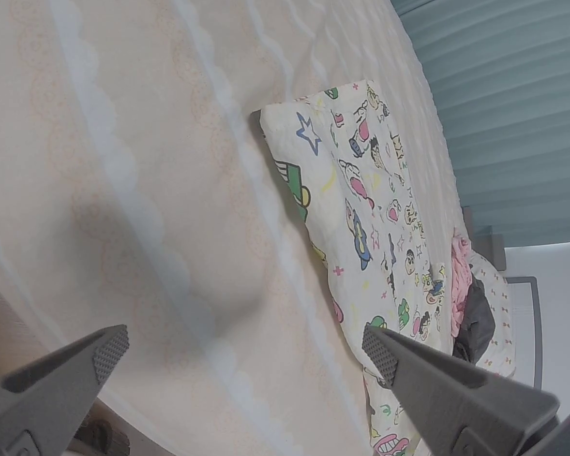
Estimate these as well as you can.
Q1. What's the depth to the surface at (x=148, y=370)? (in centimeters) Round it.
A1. 10 centimeters

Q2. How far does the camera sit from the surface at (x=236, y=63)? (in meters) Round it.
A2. 0.15 meters

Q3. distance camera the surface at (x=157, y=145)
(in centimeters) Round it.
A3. 11 centimeters

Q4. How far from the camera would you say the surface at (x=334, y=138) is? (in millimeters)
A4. 217 millimeters

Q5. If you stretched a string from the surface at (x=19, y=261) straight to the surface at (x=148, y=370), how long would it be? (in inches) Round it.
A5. 3 inches

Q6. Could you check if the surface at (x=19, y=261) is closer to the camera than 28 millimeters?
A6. no

